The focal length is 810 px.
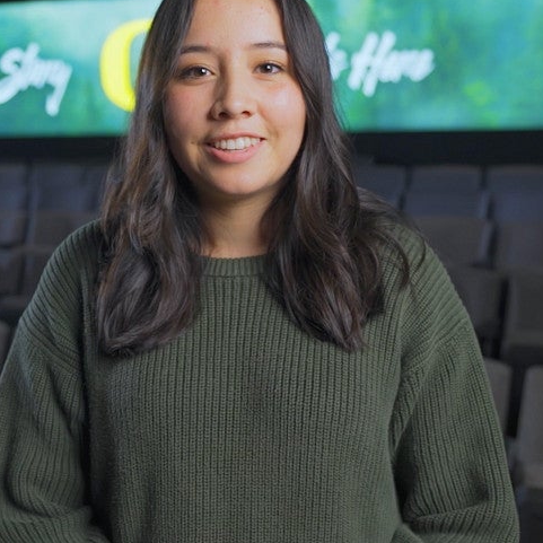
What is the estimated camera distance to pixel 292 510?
27.2 inches

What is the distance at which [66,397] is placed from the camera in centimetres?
72

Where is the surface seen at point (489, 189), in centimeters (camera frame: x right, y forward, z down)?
(108, 407, -41)

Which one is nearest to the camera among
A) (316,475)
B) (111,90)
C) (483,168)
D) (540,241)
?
(316,475)

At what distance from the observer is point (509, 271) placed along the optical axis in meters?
2.26

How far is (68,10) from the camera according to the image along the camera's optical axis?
5.79 metres

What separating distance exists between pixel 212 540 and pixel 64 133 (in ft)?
18.1

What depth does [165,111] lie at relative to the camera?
0.72m

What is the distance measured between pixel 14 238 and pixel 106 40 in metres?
2.57

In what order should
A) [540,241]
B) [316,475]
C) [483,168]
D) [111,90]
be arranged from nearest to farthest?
[316,475], [540,241], [483,168], [111,90]

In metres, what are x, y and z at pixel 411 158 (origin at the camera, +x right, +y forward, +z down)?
(0.88, 5.12, -0.71)

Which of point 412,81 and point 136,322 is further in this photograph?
point 412,81

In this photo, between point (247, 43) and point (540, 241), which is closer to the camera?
point (247, 43)

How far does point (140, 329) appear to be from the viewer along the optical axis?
0.70 metres

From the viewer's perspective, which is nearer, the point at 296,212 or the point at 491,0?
the point at 296,212

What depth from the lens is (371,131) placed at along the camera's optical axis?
513cm

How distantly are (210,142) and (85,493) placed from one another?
0.35 metres

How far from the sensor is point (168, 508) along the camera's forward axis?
688 millimetres

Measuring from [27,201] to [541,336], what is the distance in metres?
3.48

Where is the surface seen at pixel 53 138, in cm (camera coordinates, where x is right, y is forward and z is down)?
(-160, 592, -98)

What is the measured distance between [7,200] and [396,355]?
426 centimetres

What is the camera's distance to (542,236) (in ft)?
9.01

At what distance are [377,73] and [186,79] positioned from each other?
4.55 meters
